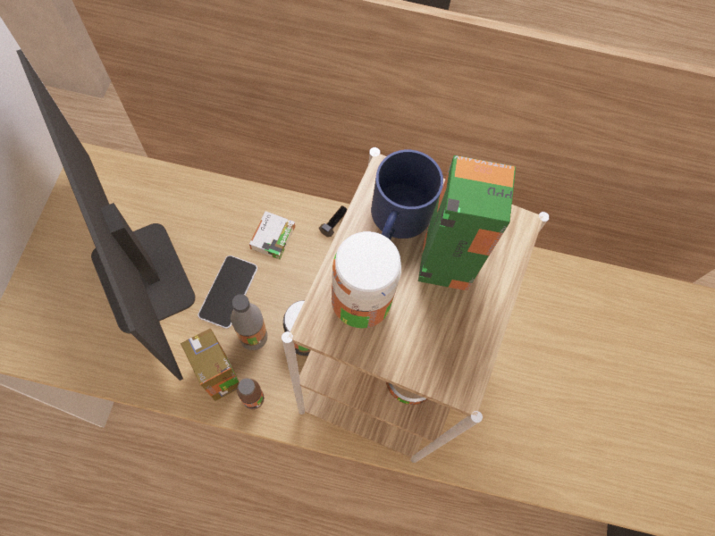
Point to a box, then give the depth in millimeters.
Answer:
(210,364), 1159 millimeters

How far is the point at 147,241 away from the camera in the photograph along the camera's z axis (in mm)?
1416

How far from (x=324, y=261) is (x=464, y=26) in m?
0.642

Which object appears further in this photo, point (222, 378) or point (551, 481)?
point (551, 481)

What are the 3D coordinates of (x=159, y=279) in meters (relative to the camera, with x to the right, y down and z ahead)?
(-0.428, 0.024, 1.379)

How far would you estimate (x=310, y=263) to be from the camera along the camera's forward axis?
56.16 inches

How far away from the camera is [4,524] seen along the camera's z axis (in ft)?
6.545

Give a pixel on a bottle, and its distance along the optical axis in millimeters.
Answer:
(250, 393), 1191 millimeters

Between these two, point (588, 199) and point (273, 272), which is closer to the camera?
point (273, 272)

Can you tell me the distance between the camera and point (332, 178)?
6.094 ft

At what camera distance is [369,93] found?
1459mm

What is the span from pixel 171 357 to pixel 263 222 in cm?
38.7

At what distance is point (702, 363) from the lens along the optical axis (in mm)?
1387

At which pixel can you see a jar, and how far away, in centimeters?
[365,279], 67.2 centimeters

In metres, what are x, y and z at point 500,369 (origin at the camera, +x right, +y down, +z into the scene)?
(0.306, 0.216, 1.359)

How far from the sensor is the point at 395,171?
829mm

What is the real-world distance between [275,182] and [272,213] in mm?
548

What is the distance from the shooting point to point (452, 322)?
0.799m

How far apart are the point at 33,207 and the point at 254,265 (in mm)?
501

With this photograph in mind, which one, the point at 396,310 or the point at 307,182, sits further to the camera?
the point at 307,182

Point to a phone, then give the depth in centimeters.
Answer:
(225, 288), 138.6 centimeters
